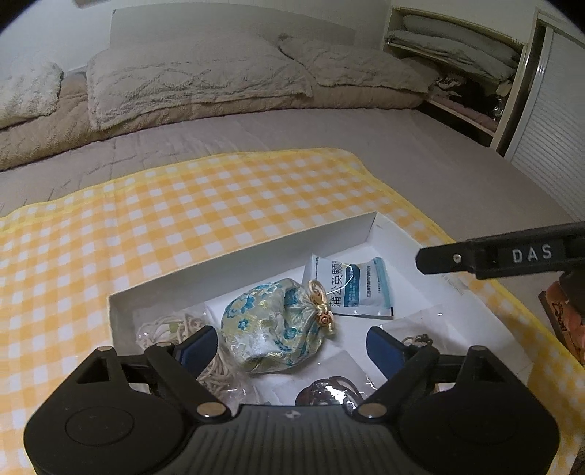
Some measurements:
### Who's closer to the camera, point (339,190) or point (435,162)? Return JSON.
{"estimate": "point (339,190)"}

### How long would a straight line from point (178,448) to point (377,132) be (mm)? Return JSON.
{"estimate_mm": 890}

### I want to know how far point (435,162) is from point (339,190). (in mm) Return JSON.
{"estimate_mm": 416}

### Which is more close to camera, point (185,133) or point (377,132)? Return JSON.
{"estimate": "point (185,133)"}

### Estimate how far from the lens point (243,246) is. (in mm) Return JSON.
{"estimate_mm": 324}

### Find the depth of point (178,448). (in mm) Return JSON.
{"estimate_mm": 45}

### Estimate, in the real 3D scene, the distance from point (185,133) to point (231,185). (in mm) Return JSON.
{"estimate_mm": 292}

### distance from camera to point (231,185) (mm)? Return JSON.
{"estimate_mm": 412}

